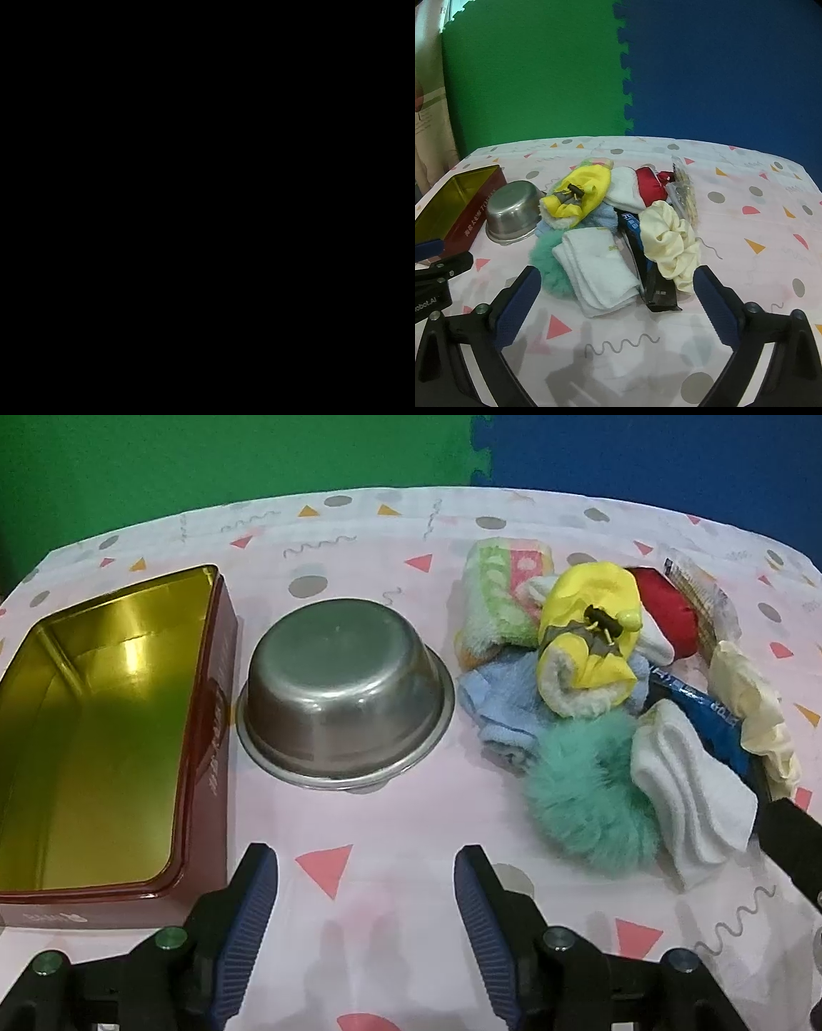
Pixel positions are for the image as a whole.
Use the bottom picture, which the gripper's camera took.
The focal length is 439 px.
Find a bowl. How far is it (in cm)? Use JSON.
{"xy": [346, 688], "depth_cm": 21.2}
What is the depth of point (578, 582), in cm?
19.2
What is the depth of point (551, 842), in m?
0.191
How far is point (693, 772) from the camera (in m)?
0.147
